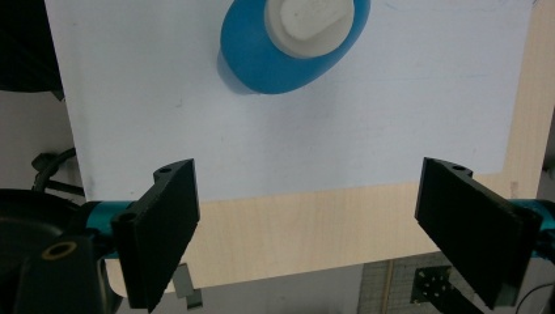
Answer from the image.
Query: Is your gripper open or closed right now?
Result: My gripper is open, with its two jaws spread wide apart.
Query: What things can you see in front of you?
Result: I can see a blue object with a white top, a large white sheet, a light wooden tabletop and my black gripper jaws.
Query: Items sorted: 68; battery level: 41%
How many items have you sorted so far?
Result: 68 items
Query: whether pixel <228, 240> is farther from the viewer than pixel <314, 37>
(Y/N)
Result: Y
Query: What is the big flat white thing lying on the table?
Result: A sheet of paper or board
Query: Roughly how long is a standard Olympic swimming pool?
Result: 50 metres
